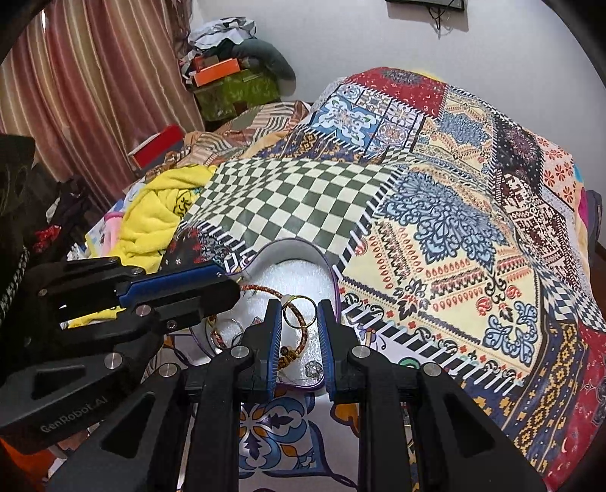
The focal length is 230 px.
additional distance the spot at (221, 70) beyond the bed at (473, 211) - 86.3 centimeters
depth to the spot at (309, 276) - 16.0 centimeters
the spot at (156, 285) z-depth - 9.8 centimeters
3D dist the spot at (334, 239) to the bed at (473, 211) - 14.5 centimeters
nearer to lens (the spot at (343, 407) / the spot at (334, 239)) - The spot at (343, 407)
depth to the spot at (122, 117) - 109.6 centimeters
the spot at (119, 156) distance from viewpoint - 118.8 centimeters
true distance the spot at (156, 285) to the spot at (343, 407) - 13.1 centimeters
